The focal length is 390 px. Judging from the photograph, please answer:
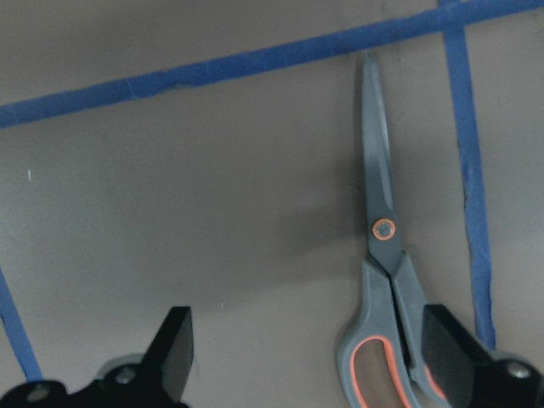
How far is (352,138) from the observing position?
0.183m

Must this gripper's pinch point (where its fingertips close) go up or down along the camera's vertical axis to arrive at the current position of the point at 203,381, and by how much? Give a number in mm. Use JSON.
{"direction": "down", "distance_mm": 34}

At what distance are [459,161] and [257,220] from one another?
10.0cm

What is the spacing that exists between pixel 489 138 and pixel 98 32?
0.184 meters

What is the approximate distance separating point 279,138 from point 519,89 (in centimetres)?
11.4

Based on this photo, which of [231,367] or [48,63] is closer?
[48,63]

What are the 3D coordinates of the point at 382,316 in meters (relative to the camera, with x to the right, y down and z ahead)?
(0.053, 0.056, 0.193)

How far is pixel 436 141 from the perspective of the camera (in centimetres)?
18.5

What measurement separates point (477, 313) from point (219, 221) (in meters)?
0.139

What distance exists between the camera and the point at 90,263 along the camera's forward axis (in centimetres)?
19.1

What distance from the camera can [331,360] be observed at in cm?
20.3

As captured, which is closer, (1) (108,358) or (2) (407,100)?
(2) (407,100)

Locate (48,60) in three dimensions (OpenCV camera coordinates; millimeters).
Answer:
(-100, -63, 173)

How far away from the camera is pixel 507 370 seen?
0.104m

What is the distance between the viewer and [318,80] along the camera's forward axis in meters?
0.178

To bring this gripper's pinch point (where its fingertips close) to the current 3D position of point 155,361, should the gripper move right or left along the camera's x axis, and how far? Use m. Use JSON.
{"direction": "left", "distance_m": 0.046}

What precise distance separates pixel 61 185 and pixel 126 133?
3.9 centimetres

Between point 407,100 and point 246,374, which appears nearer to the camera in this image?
point 407,100

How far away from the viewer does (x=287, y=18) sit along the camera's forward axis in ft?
0.567

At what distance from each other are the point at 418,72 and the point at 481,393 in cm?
13.6

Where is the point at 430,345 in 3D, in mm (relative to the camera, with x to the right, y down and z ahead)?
(56, 52, 142)

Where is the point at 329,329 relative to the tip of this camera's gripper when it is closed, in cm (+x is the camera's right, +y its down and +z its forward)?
(1.6, 0.6, 4.0)

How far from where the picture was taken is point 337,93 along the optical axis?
0.587 feet

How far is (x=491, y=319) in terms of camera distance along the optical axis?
0.201 m

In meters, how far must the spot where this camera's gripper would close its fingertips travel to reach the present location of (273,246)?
0.050
